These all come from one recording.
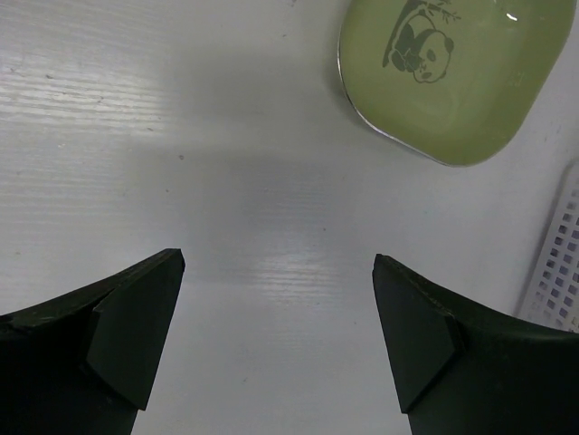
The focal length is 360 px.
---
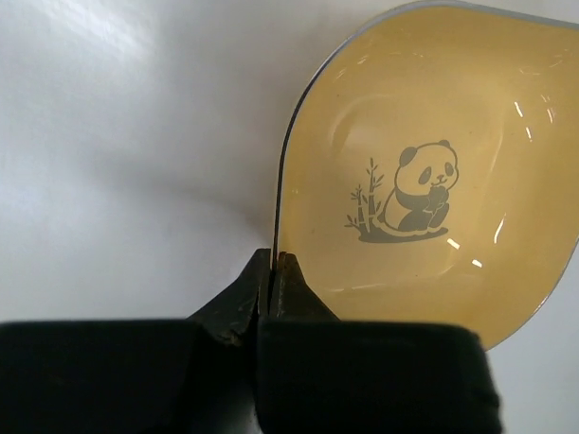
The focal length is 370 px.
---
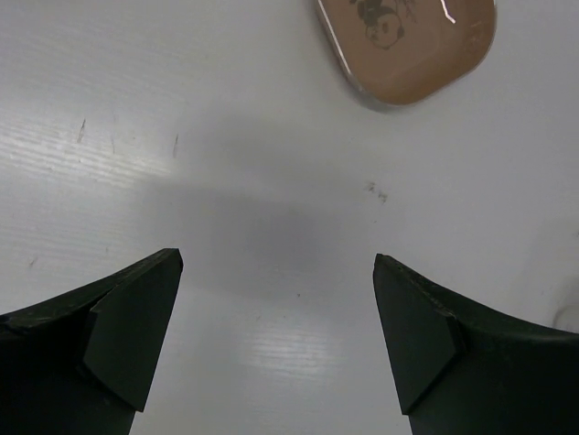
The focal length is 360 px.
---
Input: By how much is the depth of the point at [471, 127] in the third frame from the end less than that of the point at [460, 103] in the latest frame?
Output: 79 mm
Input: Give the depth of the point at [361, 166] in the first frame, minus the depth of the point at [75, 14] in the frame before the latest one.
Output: 128 mm
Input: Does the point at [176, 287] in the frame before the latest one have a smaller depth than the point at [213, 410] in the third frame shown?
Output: Yes
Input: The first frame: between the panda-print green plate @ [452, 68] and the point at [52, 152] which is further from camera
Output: The panda-print green plate @ [452, 68]
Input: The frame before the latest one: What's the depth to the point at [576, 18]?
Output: 165 mm
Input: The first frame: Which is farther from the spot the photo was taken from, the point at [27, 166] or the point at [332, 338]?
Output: The point at [332, 338]
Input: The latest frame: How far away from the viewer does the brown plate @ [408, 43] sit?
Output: 309 mm
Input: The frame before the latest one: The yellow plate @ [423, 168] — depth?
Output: 168 mm
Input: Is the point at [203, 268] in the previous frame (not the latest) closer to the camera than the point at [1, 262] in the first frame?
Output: Yes
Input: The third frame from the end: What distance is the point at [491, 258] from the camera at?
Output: 311 mm
